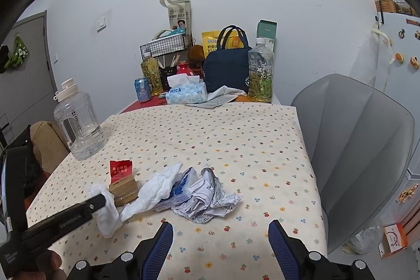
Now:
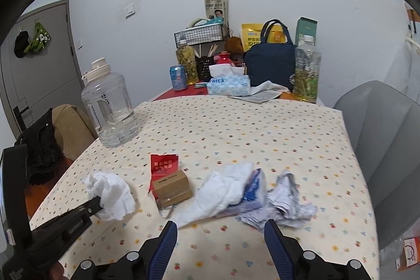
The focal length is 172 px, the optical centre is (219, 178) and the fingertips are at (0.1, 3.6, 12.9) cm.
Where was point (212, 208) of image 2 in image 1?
[148, 202]
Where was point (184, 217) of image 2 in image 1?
[129, 211]
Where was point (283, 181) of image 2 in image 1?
[204, 174]
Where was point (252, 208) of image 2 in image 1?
[182, 201]
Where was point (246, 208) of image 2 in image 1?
[177, 201]
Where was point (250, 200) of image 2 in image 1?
[178, 194]
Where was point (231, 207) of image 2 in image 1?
[165, 201]
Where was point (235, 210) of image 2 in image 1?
[169, 204]
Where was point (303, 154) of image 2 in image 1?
[244, 151]
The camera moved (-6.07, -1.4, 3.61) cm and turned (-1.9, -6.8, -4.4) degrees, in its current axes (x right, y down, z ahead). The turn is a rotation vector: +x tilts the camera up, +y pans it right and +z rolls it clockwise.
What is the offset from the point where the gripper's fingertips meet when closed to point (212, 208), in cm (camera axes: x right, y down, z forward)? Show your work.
In image 1: (148, 202)
Lens distortion: too large to triangulate
Depth by eye ~ 17.9 cm
Right of the camera = (x - centre x) * depth / focal length = (212 - 219) * 17.9 / 172 = -0.7 cm
Down from the camera = (y - centre y) * depth / focal length = (208 - 178) * 17.9 / 172 = 3.1 cm
From the fingertips = (right, down, depth) - fingertips = (-0.7, 3.1, 17.9) - (0.1, 3.6, 12.9) = (-0.8, -0.5, 5.0) cm
Between the fingers? no
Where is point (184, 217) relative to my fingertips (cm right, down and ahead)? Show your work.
In image 1: (129, 211)
Lens distortion: too large to triangulate
Depth by eye ~ 19.4 cm
Right of the camera ~ -4.1 cm
Down from the camera ~ 4.7 cm
From the fingertips = (right, down, depth) - fingertips = (-4.1, 4.7, 19.4) - (0.1, 3.6, 12.9) = (-4.2, 1.1, 6.5) cm
Between the fingers? no
